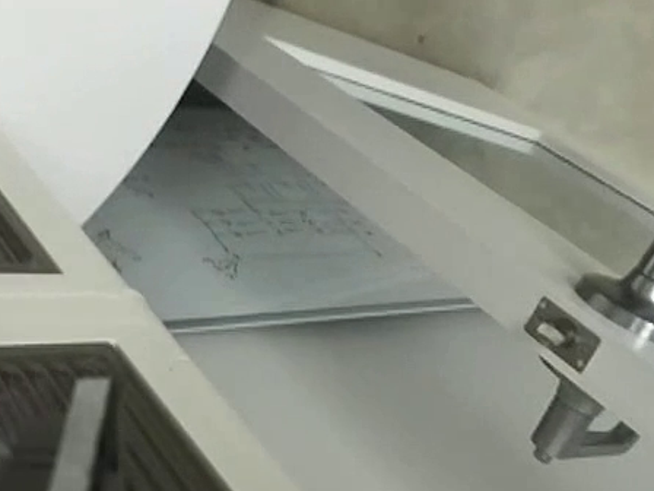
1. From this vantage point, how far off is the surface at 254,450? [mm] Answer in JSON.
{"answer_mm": 421}
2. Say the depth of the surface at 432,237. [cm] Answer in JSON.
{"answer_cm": 88.3}
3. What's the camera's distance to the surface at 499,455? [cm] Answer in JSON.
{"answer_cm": 121.3}
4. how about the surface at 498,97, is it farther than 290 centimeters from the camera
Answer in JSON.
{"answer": false}
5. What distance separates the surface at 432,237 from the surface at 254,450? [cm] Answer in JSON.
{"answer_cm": 48.4}
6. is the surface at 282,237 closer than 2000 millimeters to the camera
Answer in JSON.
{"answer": true}
